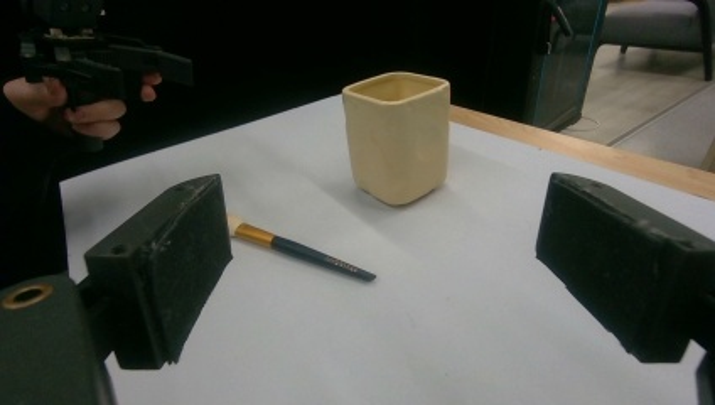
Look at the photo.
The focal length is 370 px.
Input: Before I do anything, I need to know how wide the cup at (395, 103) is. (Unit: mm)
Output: About 97 mm.
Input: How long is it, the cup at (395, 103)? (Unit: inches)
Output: About 5.6 in.
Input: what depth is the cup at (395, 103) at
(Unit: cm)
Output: About 30.7 cm.
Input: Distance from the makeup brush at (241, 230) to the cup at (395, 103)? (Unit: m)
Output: About 0.183 m.
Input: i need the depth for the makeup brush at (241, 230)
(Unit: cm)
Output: About 34.8 cm.
